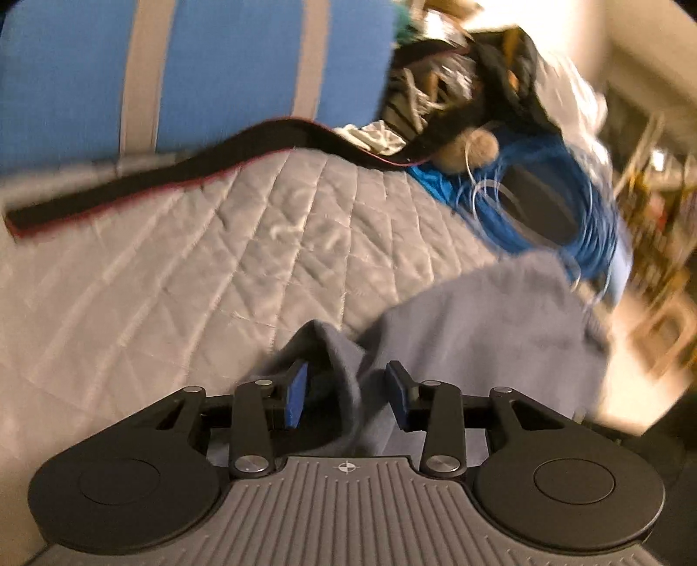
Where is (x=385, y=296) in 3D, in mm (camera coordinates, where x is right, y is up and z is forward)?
(32, -2, 264)

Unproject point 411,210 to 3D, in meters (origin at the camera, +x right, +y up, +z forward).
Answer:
(0.084, 0.108, 0.403)

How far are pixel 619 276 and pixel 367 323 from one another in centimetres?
54.3

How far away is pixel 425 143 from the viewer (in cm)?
48.5

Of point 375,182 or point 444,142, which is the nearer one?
point 375,182

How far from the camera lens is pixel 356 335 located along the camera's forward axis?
22.9 centimetres

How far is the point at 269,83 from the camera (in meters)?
0.332

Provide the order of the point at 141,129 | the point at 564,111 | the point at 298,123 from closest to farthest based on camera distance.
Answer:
the point at 141,129 < the point at 298,123 < the point at 564,111

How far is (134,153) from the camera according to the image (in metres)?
0.274

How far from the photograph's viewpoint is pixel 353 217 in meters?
0.329

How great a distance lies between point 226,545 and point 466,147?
1.855 ft

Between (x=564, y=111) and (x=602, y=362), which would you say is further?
(x=564, y=111)

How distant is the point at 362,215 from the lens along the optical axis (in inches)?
13.25

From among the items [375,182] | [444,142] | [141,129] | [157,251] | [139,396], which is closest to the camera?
[139,396]

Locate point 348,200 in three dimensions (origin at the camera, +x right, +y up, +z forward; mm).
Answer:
(2, 101, 345)

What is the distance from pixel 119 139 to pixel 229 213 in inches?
6.29

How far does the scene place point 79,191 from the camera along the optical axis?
0.689ft

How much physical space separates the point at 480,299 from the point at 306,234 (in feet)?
0.528

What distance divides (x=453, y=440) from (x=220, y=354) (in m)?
0.150

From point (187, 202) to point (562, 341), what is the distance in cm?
37.6

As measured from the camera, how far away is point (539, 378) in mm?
217

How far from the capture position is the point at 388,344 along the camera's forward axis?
19.2 centimetres
